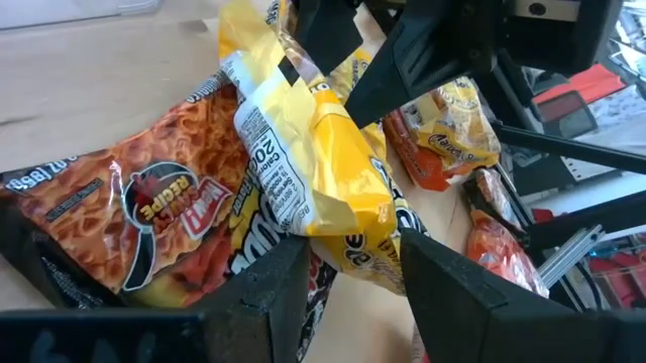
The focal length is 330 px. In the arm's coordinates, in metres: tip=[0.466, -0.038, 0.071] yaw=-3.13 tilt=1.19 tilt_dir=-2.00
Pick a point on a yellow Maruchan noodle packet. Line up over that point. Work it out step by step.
Yellow Maruchan noodle packet: pixel (315, 169)
Where the gripper would land: (356, 241)
Error right in the picture ≈ -0.025 m
Error up in the picture ≈ 0.011 m
Picture right, in the arm's axes = (cos(yaw), sin(yaw)) = (cos(-3.13), sin(-3.13)) = (-1.000, -0.012)
Picture up, in the arm's axes = (-sin(yaw), cos(yaw)) = (0.012, -1.000)
Move = error right * picture right + error up * picture up = -0.025 * (-1.000, -0.012) + 0.011 * (0.012, -1.000) = (0.025, -0.011) m
Target = tip + move = (0.466, -0.038) + (0.025, -0.011) = (0.491, -0.049) m
Length of the move = sqrt(0.025^2 + (-0.011)^2) = 0.027 m
Already lined up (within 0.02 m)? 0.027 >= 0.02, so no
